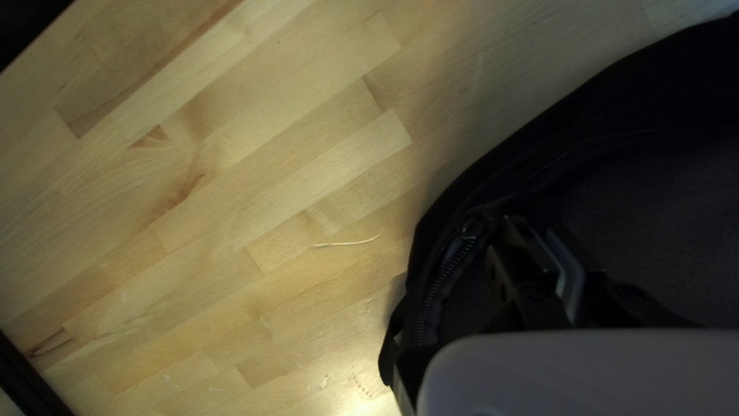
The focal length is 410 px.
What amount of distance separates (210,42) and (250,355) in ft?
0.830

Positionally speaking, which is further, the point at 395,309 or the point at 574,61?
the point at 395,309

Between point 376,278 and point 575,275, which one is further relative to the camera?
point 376,278

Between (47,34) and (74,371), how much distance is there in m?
0.303

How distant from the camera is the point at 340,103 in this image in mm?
284

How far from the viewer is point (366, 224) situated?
30.6 cm

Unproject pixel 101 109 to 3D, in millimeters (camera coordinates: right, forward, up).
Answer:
(-202, 312, 83)

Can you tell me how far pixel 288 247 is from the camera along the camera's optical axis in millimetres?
321

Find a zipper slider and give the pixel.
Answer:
(470, 229)

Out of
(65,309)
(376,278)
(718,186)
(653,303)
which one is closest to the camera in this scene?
(653,303)

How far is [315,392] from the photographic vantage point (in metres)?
0.356

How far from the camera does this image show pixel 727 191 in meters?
0.235

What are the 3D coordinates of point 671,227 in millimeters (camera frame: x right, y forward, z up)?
(184, 245, -5)

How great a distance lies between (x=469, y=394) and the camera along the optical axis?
7.1 centimetres

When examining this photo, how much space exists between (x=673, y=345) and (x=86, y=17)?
378 mm

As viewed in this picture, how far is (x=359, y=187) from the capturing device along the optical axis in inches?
11.76

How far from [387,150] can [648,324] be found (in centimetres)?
20.8

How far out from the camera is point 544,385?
0.071 metres
